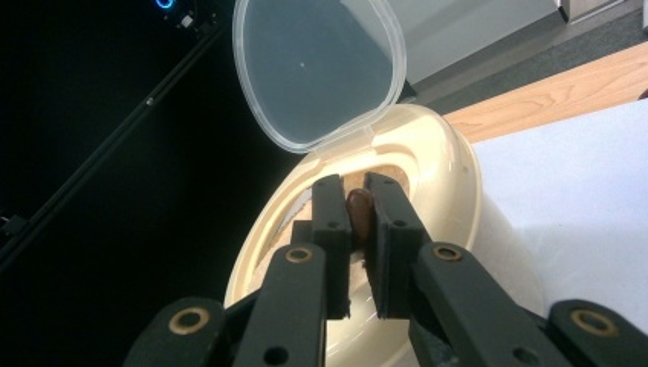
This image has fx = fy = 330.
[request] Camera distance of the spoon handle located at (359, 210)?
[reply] 0.095 m.
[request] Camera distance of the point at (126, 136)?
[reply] 1.087 m.
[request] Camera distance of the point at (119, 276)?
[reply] 1.038 m.
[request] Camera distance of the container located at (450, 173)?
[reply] 0.155 m.
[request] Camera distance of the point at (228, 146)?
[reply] 1.316 m.
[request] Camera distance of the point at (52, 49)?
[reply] 1.007 m.
